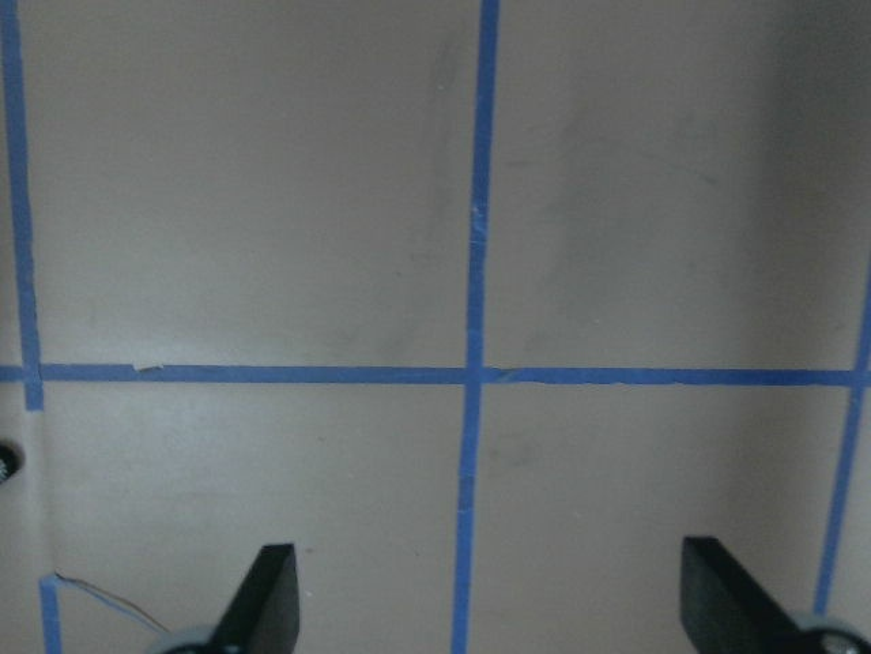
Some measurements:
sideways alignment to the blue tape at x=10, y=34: 23.0 centimetres to the left
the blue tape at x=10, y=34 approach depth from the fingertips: 17.5 centimetres
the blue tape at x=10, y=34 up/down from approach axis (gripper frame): 18.9 centimetres up
